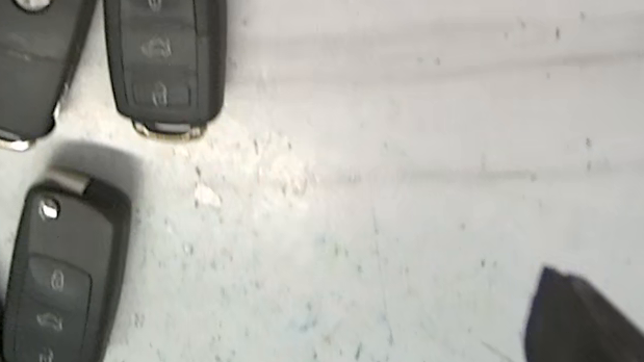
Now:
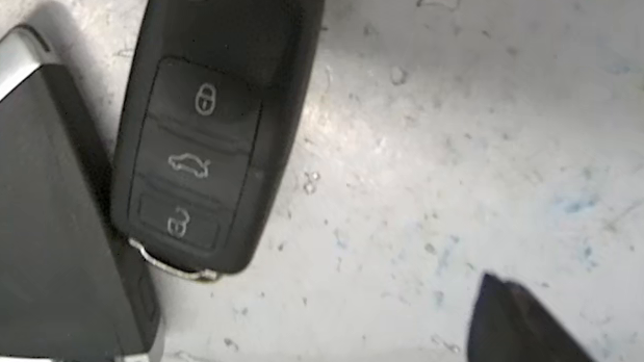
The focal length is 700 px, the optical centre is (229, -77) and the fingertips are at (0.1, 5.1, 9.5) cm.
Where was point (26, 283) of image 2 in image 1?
out of view
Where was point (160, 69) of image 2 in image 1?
[28, 262]
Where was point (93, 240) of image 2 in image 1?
out of view
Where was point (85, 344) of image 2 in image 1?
out of view
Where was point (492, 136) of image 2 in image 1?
[248, 286]
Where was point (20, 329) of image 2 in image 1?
out of view
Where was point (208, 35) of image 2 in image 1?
[58, 240]
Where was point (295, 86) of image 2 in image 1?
[118, 265]
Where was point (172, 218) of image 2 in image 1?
[42, 355]
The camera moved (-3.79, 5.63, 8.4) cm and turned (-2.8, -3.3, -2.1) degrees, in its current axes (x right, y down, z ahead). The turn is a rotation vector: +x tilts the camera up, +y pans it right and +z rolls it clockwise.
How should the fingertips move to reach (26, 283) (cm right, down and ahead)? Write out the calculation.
Same point in image 1: out of view, so can't triangulate
Depth ≈ 14.8 cm
Right of the camera ≈ -4.3 cm
Down from the camera ≈ 7.1 cm
Offset = (right, down, depth) - fingertips = (-4.3, 7.1, 14.8) - (0.1, 5.1, 9.5) = (-4.4, 2.0, 5.3) cm
If I closed now, would that point be between the fingertips? no
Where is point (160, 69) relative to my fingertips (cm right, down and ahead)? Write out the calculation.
Same point in image 1: (28, 262)
Lens distortion: small, but non-square pixels can throw off triangulation
Depth ≈ 13.1 cm
Right of the camera ≈ -1.3 cm
Down from the camera ≈ 2.5 cm
Offset = (right, down, depth) - fingertips = (-1.3, 2.5, 13.1) - (0.1, 5.1, 9.5) = (-1.4, -2.6, 3.6) cm
If I closed now, would that point be between the fingertips? no
